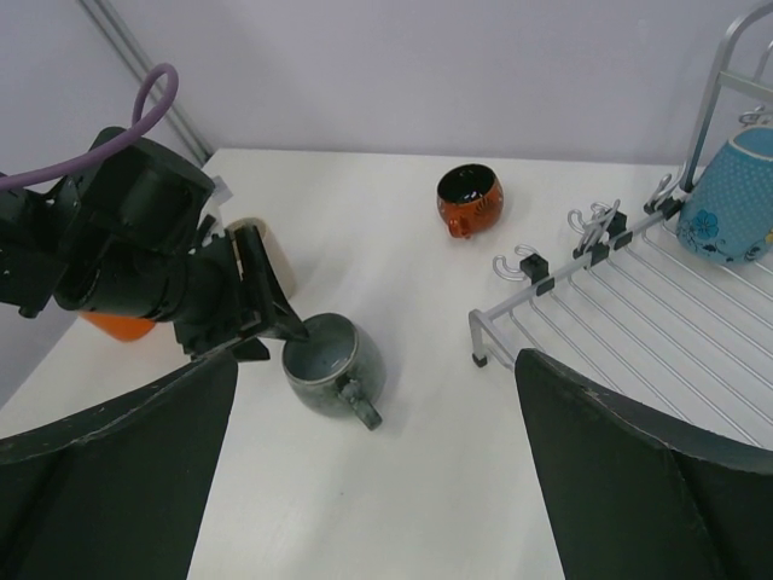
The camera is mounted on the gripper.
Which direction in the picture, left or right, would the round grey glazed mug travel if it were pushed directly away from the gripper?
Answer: left
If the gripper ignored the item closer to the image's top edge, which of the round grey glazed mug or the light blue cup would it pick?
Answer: the round grey glazed mug
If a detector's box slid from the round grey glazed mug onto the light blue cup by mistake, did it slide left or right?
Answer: right
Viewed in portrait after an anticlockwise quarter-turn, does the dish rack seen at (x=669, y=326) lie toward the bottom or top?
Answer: top
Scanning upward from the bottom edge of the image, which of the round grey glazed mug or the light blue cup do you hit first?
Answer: the round grey glazed mug
